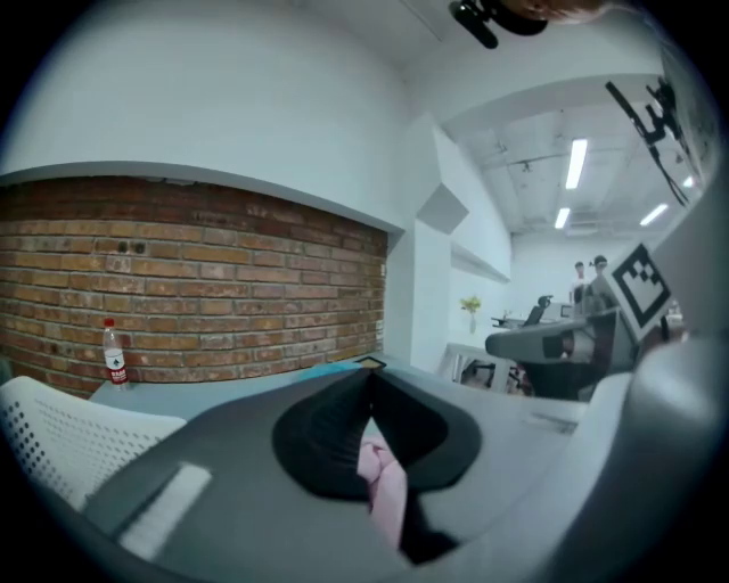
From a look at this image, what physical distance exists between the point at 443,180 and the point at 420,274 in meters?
0.486

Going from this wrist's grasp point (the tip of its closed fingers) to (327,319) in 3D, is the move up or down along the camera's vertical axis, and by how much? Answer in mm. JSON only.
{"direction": "down", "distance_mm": 99}

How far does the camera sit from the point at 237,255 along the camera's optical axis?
50.9 cm

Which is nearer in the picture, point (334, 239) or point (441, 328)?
point (334, 239)

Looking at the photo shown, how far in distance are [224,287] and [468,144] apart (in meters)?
2.836

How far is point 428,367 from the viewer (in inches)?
36.58

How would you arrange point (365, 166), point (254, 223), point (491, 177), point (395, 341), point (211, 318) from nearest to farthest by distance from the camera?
point (211, 318), point (254, 223), point (365, 166), point (395, 341), point (491, 177)

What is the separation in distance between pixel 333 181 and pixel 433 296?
761 mm

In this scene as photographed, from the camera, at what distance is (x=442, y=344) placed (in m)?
1.021

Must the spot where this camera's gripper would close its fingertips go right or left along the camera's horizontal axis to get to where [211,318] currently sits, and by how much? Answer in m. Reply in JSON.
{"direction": "left", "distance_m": 0.522}

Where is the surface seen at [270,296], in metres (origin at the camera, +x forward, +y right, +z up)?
(0.587, -0.353, -0.044)

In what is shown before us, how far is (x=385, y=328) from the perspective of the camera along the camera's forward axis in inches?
37.44

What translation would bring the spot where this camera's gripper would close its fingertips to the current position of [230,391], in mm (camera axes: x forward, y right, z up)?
(313, -451, -295)

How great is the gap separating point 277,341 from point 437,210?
0.984 meters

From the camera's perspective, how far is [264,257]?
57.2 cm

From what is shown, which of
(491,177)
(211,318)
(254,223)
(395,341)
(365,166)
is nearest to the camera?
(211,318)

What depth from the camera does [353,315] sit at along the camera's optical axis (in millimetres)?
832

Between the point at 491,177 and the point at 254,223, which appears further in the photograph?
the point at 491,177

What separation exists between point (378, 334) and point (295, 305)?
0.497 meters

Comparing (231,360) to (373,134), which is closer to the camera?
(231,360)

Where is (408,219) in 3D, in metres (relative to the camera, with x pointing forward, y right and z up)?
(0.852, 0.219, 0.343)

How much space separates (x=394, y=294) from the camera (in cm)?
91.9

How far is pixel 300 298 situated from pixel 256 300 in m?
0.166

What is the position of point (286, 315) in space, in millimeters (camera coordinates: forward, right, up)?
(626, -309, -121)

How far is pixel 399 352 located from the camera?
0.861m

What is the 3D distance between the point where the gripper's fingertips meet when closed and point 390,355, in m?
0.848

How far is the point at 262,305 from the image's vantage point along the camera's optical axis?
0.568 meters
